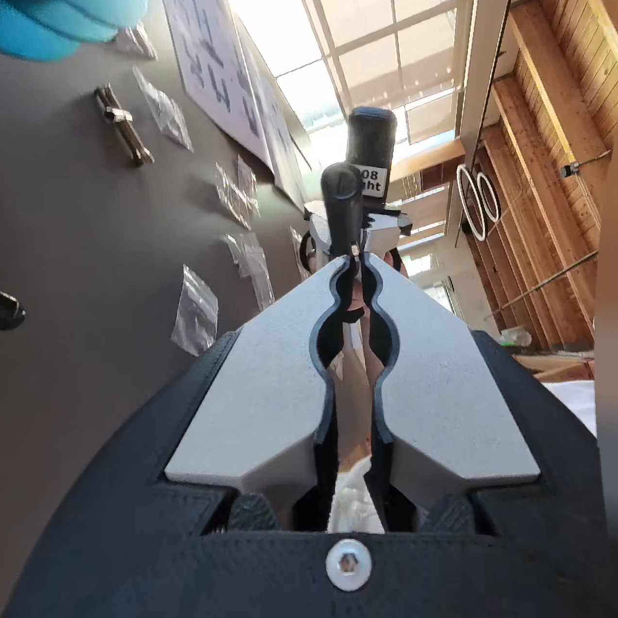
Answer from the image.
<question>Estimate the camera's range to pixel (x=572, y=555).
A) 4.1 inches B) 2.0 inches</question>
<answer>B</answer>
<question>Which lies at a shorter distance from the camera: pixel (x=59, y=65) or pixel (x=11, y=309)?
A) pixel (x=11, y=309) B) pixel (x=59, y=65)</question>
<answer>A</answer>
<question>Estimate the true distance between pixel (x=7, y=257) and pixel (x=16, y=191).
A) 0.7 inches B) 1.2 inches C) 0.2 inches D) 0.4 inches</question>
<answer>B</answer>
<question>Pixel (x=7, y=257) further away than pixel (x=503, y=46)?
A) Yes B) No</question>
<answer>B</answer>
